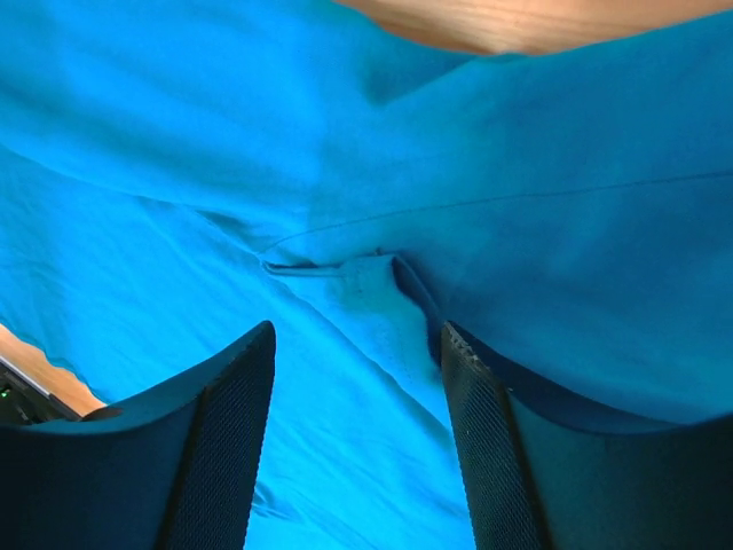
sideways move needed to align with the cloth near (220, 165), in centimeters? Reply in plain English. About 5.4 cm to the left, I think.
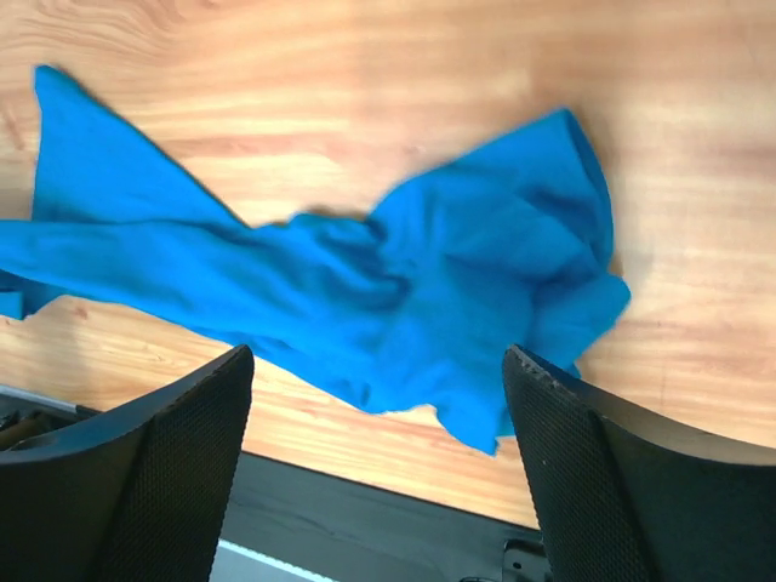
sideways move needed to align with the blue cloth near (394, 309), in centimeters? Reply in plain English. About 0.8 cm to the right, I think.
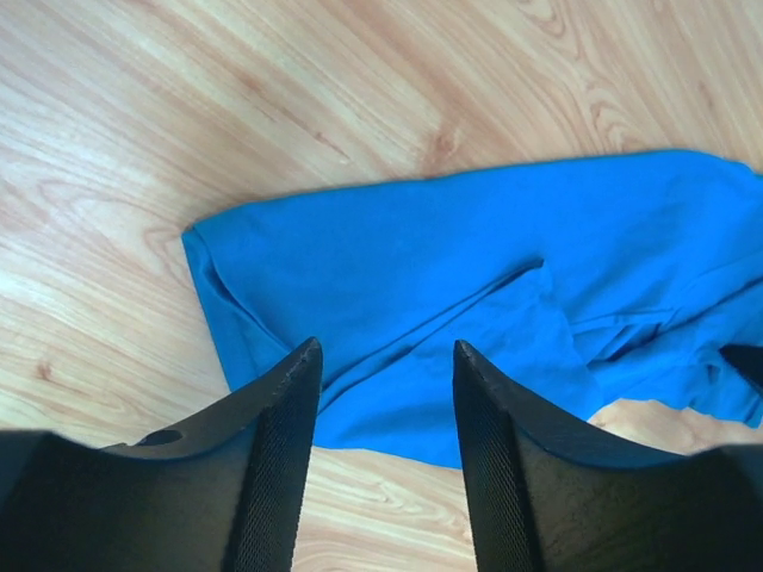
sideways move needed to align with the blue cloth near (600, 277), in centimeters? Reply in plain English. About 14.9 cm to the right, I think.
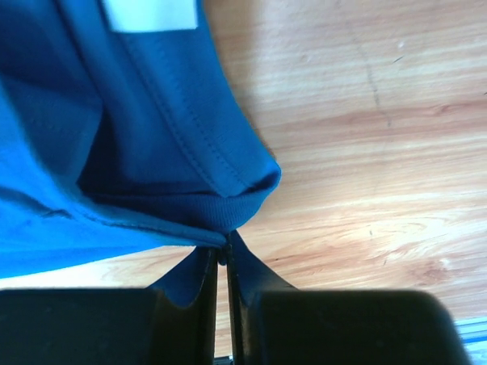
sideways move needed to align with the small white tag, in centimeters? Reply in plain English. About 2.4 cm to the left, I think.
